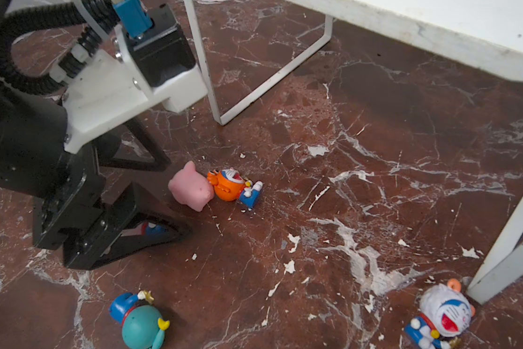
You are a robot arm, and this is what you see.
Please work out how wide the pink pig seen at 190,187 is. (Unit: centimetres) 4.0 cm
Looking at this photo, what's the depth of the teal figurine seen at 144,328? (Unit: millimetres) 225 mm
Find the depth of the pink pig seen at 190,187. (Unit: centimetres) 28.9 cm
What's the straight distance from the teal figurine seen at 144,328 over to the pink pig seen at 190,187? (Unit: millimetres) 117 mm
